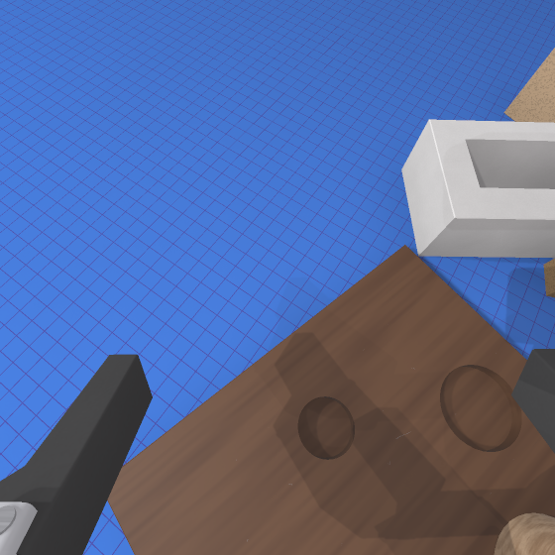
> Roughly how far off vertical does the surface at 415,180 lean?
0°
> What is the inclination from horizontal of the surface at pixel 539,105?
90°
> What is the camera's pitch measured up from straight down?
23°
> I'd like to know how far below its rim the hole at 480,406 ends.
0.7 centimetres
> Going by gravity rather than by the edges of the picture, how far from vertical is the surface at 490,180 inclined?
0°
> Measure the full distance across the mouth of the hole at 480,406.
4.0 centimetres
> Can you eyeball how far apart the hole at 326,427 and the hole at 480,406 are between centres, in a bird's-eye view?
7.7 centimetres
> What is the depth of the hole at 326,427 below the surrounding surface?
0.8 centimetres
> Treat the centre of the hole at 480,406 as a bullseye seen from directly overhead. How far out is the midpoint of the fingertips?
8.7 centimetres
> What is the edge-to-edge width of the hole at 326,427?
2.7 centimetres
